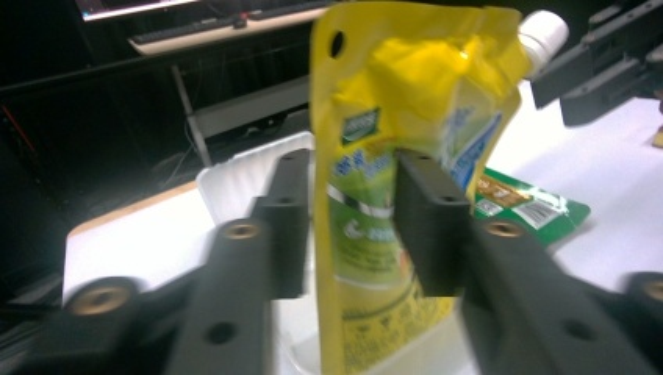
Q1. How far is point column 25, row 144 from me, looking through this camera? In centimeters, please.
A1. Estimated at 155.1 cm.

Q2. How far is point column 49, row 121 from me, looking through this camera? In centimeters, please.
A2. I'd estimate 153.8 cm.

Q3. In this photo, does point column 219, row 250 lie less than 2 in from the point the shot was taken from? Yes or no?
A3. no

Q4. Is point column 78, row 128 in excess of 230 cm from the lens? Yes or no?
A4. no

